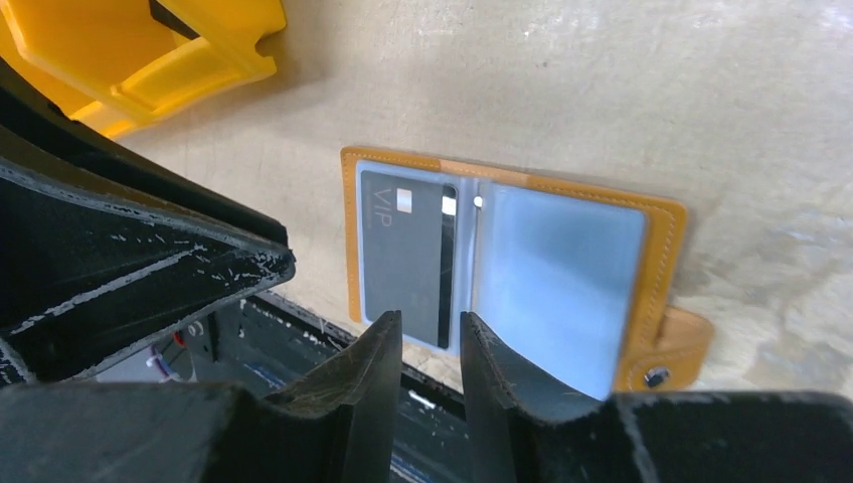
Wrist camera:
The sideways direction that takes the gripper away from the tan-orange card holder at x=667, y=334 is left.
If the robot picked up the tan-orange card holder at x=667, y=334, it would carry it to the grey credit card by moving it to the left in the frame.
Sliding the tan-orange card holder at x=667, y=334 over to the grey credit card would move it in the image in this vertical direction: up.
